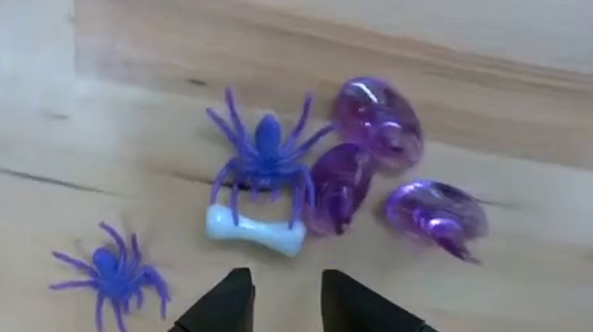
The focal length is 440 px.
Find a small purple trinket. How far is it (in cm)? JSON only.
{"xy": [432, 211], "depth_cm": 10.4}
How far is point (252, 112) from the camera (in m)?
0.099
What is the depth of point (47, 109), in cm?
10.4
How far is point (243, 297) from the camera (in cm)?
8.6
